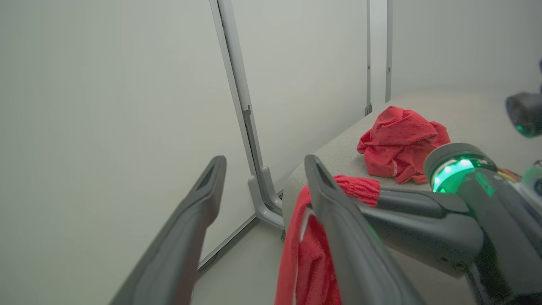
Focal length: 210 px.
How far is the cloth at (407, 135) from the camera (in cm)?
42.3
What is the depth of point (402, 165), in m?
0.418
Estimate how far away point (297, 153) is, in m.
1.016
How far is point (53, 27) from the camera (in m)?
0.363
